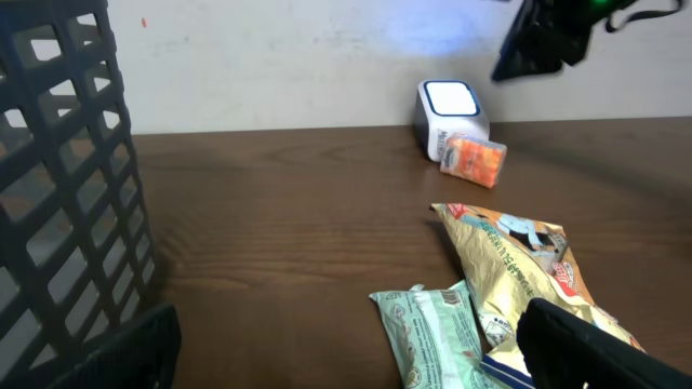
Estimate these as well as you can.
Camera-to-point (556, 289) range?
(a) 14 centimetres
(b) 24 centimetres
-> (b)
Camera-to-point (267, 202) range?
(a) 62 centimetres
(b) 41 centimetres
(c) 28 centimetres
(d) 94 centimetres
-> (b)
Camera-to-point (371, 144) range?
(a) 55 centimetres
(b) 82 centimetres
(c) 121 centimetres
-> (a)
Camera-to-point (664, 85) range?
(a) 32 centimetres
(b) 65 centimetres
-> (b)
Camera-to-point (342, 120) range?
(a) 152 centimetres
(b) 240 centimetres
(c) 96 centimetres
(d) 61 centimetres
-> (d)
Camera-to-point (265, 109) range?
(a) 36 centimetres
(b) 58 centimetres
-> (b)
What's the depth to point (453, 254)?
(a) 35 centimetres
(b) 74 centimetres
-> (a)
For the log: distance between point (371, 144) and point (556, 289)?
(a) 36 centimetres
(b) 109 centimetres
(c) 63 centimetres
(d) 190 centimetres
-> (a)
